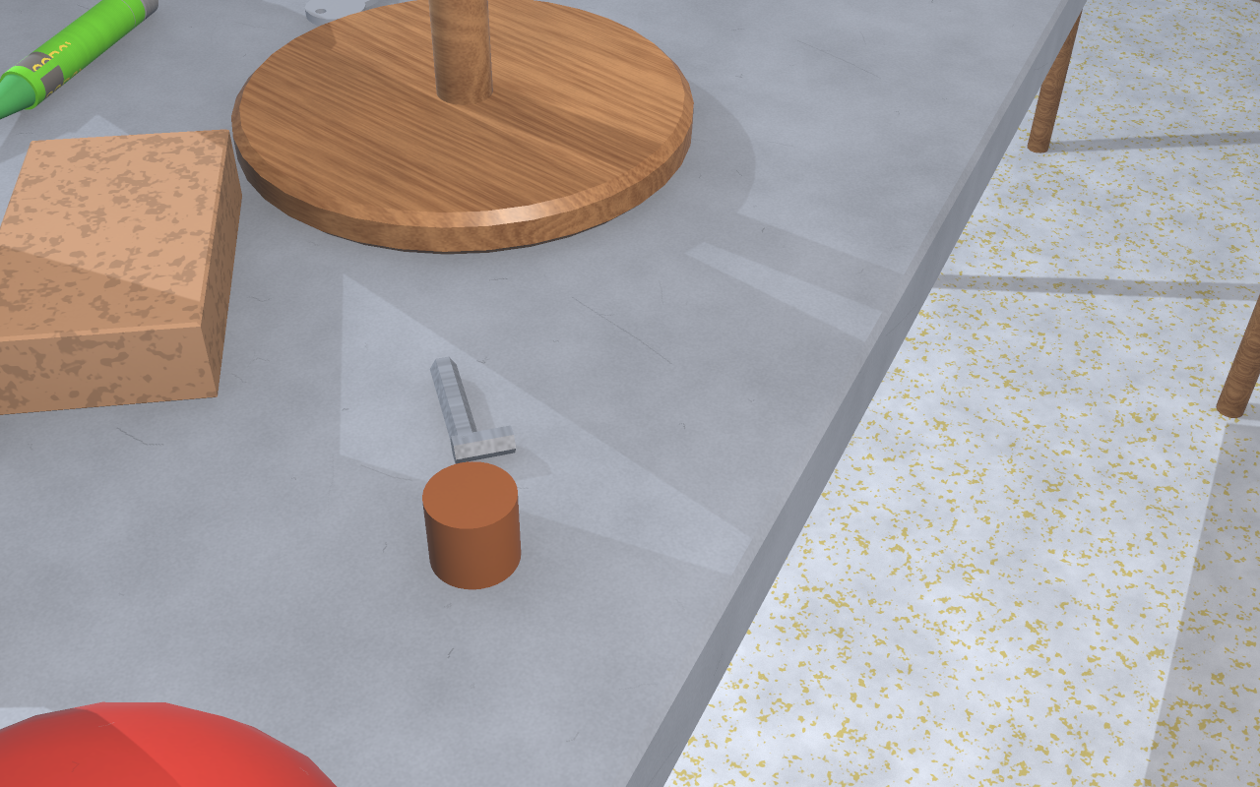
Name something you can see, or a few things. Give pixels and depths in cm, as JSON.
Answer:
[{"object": "key", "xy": [334, 9], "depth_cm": 49.7}, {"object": "cap", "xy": [472, 524], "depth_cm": 28.1}]

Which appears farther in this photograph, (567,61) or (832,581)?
(832,581)

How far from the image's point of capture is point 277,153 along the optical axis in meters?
0.400

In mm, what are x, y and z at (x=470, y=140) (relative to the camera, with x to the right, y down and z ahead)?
(-48, -76, 407)

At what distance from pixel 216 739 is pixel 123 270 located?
188 mm

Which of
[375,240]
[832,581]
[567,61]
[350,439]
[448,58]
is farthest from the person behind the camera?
[832,581]

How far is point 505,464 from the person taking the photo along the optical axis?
32.2 cm

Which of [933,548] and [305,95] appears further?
[933,548]

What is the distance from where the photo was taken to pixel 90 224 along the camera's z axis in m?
0.354

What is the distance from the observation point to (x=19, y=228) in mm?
352

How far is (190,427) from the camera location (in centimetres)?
33.0

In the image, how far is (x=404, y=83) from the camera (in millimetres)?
434

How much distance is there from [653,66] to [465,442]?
0.585 feet

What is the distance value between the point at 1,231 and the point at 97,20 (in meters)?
0.146

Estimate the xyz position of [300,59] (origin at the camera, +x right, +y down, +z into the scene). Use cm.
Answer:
(-10.7, -10.9, 44.5)

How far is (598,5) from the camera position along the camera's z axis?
1.674ft

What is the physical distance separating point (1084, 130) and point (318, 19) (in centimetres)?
158.4

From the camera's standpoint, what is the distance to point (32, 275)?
1.103ft
